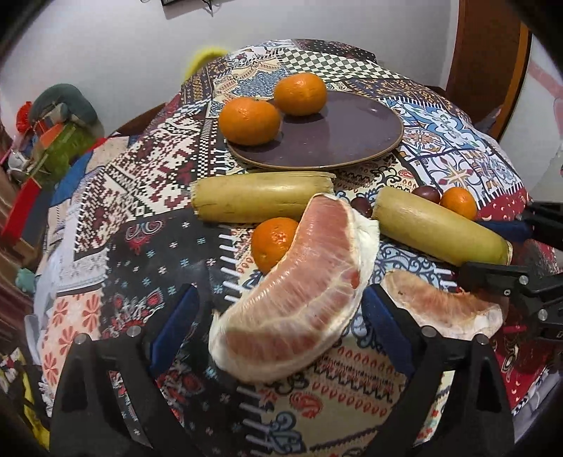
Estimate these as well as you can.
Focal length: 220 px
The distance between the lens and the spot at pixel (404, 263) is 124 millimetres.
The spot at pixel (298, 143) sits deeper in the scene than the spot at pixel (303, 355), by 123 millimetres.
Comparing how far the spot at pixel (395, 360) and the spot at pixel (331, 94) are from the camera, the farther is the spot at pixel (331, 94).
Of the spot at pixel (240, 182) and the spot at pixel (295, 333), the one sitting further away is the spot at pixel (240, 182).
The spot at pixel (303, 355) and the spot at pixel (404, 263) are 86 millimetres apart.
The spot at pixel (298, 143) and the spot at pixel (331, 94) sit about 123 millimetres from each other.
